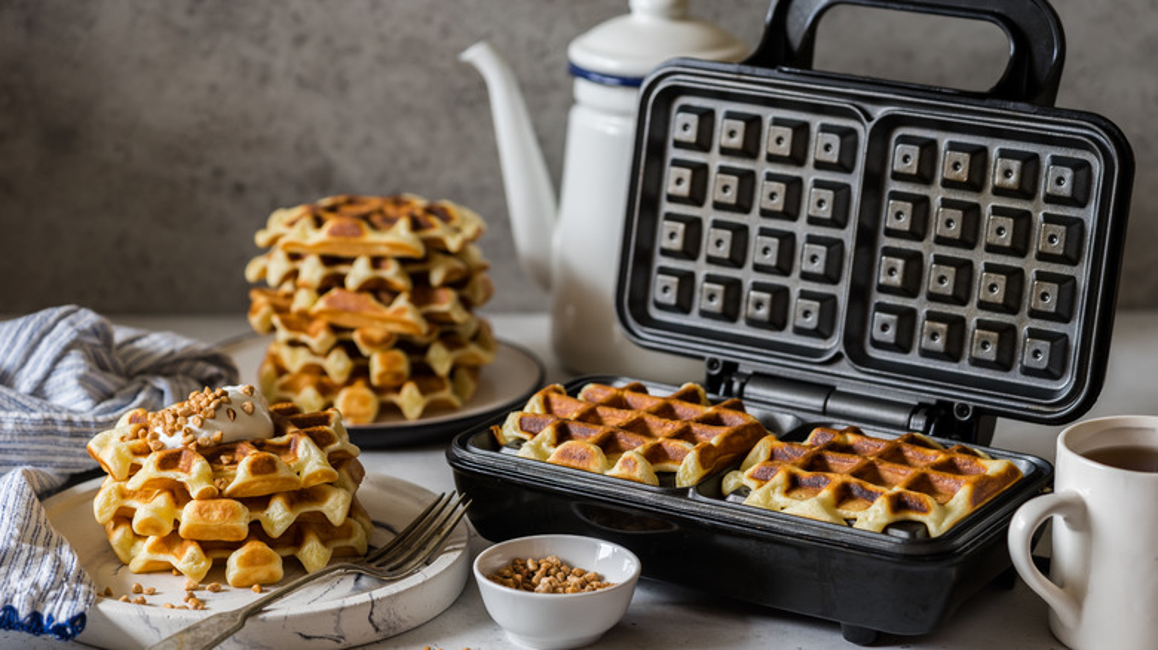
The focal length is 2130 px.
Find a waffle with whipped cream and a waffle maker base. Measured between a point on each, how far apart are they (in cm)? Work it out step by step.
Waffle with whipped cream: pixel (230, 487), depth ≈ 85.6 cm
Waffle maker base: pixel (750, 533), depth ≈ 83.0 cm
Offset across the image ≈ 20.8 cm
Depth offset = 85.6 - 83.0 = 2.6 cm
Total distance = √(offset across the image² + depth offset²) = √(20.8² + 2.6²) = 21.0 cm
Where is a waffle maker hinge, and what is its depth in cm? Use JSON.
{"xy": [849, 405], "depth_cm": 97.4}
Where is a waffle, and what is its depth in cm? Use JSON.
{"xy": [872, 478], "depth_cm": 88.3}
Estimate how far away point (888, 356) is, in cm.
97.2
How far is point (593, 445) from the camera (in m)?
0.894
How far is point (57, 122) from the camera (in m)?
1.246
